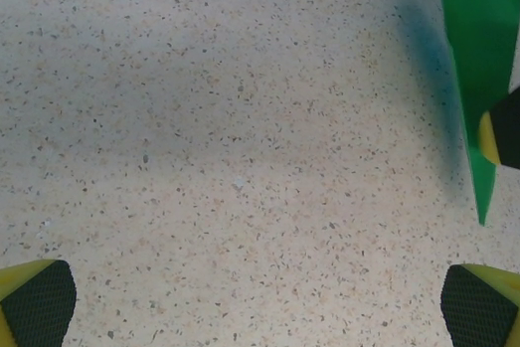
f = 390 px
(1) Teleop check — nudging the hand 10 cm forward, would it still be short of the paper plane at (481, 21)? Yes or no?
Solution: yes
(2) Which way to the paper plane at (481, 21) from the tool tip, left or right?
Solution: Should be right.
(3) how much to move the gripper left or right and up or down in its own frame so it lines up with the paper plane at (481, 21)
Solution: Move 16.2 cm to the right and 2.2 cm up.
